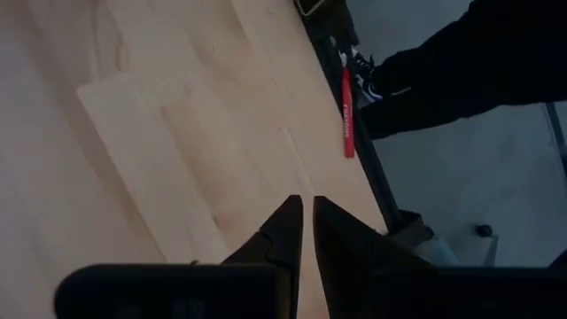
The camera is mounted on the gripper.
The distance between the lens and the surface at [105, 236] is 215 mm.
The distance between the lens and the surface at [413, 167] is 1334 mm.
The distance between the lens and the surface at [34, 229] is 200 mm.
